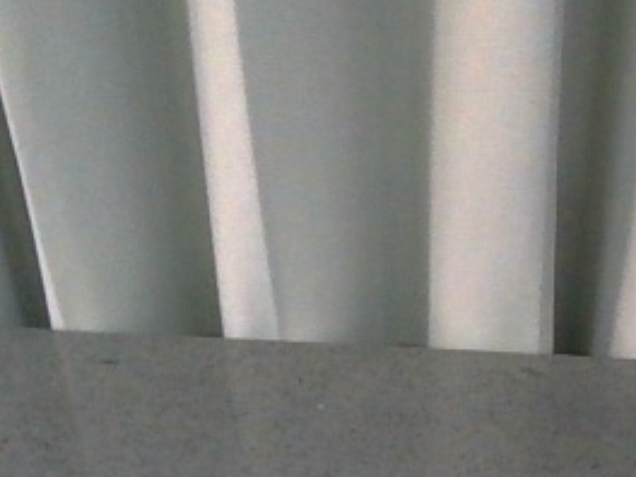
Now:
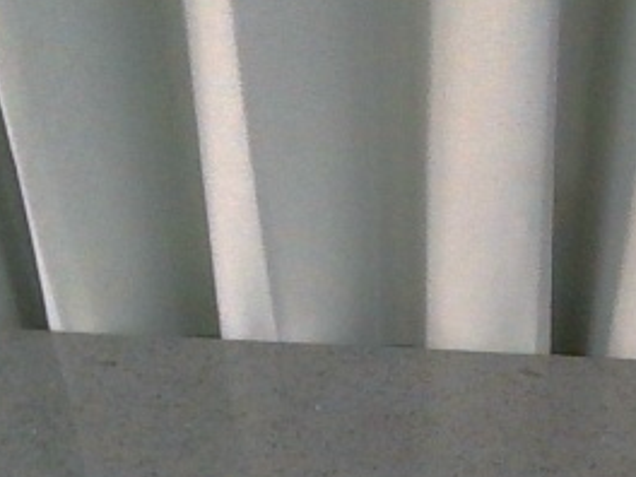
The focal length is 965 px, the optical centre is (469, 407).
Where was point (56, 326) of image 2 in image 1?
[58, 324]
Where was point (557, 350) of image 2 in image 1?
[560, 350]
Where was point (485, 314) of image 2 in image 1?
[487, 314]
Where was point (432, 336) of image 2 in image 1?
[435, 335]
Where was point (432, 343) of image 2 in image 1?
[435, 342]
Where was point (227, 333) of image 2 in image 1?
[229, 332]
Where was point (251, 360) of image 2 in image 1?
[253, 358]
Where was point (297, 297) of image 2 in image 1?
[300, 296]
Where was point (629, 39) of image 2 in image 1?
[633, 39]
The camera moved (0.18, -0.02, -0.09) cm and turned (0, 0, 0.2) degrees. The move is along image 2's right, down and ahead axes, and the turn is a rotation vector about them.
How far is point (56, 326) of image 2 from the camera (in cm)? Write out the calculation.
Match in image 1: (58, 324)
Lens distortion: small
With the camera's turn undone = (58, 324) rotated by (0, 0, -0.2) degrees = (58, 325)
Shift in x = 58 - 56 = 2 px, too small to triangulate
Depth: about 67.6 cm
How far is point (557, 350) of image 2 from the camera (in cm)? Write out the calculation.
Match in image 1: (560, 350)
Lens distortion: small
With the camera's turn undone = (560, 350) rotated by (0, 0, -0.2) degrees = (560, 350)
Shift in x = 560 - 557 = 3 px, too small to triangulate
Depth: about 70.7 cm
